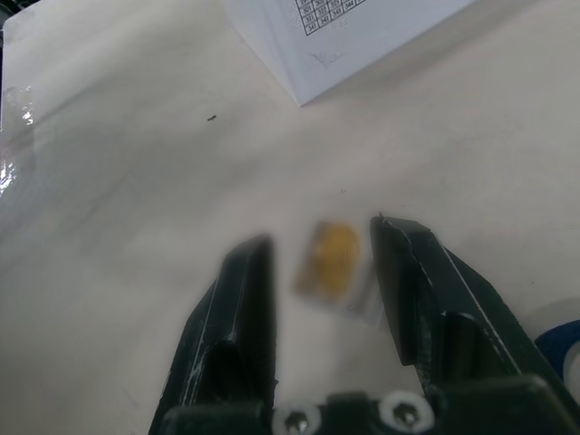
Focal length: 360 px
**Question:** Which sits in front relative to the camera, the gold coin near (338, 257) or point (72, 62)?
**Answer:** The gold coin near (338, 257)

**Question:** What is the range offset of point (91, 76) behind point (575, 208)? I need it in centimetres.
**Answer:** 16.0 centimetres

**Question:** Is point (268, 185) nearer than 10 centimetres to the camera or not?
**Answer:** No

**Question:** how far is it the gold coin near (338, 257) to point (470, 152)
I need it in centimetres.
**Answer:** 8.3 centimetres

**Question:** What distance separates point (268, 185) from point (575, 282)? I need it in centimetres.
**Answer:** 12.2 centimetres

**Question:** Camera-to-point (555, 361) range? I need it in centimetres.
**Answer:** 9.6 centimetres

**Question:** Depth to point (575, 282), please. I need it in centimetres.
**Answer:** 11.2 centimetres

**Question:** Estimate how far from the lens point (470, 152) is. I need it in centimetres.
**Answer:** 14.9 centimetres

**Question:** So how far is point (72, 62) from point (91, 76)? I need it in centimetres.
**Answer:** 4.2 centimetres

